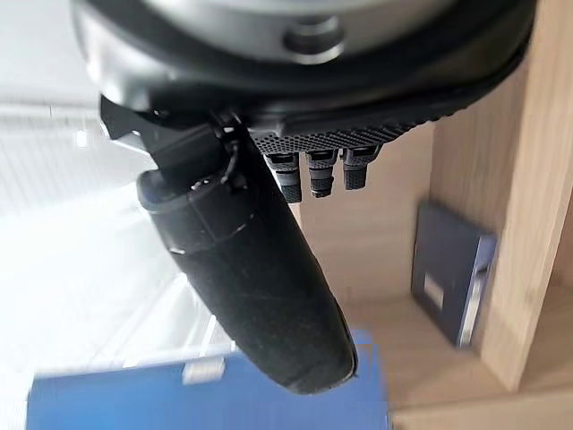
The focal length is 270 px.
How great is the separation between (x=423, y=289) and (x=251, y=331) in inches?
26.88

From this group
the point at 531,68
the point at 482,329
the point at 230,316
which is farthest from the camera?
the point at 482,329

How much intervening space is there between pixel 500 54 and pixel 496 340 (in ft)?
1.928

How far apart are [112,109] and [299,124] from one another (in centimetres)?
3.9

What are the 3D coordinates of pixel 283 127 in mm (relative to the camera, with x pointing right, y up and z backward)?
(0, 22, -61)

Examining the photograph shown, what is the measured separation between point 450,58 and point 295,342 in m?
0.071

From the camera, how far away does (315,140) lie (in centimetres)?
8.9

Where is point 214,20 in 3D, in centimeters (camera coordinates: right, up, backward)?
(-1.1, 3.1, -4.1)

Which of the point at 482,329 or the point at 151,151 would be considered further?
the point at 482,329

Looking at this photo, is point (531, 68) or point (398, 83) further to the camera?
point (531, 68)

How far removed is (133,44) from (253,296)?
53 mm

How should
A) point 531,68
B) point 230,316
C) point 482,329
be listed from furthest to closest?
point 482,329 → point 531,68 → point 230,316

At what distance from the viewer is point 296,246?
6.7 centimetres

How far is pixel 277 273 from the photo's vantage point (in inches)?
2.50

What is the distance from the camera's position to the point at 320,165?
14.3 cm

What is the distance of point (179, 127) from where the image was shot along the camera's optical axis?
0.178 feet

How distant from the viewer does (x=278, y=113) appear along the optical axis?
5.7 cm

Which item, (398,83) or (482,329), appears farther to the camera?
(482,329)

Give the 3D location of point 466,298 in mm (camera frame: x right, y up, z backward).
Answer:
(328, -137, -485)

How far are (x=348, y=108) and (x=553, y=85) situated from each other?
45.3 centimetres

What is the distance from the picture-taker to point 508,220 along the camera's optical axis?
0.420m

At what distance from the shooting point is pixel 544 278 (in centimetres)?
37.6

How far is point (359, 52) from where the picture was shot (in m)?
0.048
